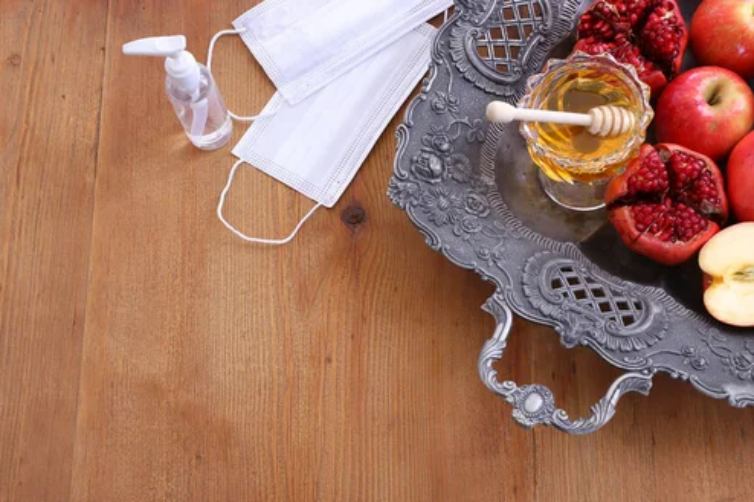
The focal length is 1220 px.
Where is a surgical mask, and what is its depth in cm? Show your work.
Position in the image: (331, 127)
Opposite edges: (222, 222), (435, 32)
Apparent size = √((435 − 222)² + (222 − 32)²) = 285 px
True size ≈ 24.6 cm
Distance = focal length × true size ÷ apparent size = 1220 × 24.6 ÷ 285 = 105.3 cm
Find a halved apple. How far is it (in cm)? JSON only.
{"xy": [750, 275], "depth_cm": 92.1}
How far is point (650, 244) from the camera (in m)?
0.93
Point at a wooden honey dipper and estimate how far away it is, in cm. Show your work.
Position in the image: (591, 121)
Opposite edges: (487, 112), (635, 122)
Apparent size = √((635 − 487)² + (122 − 112)²) = 148 px
True size ≈ 11.1 cm
Distance = focal length × true size ÷ apparent size = 1220 × 11.1 ÷ 148 = 91.5 cm
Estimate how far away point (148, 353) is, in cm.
102.0
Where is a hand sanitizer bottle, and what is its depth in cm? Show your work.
Position in the image: (190, 90)
Opposite edges: (154, 38), (225, 144)
Apparent size = √((225 − 154)² + (144 − 38)²) = 128 px
True size ≈ 10.4 cm
Distance = focal length × true size ÷ apparent size = 1220 × 10.4 ÷ 128 = 99.1 cm
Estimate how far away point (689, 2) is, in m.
1.01
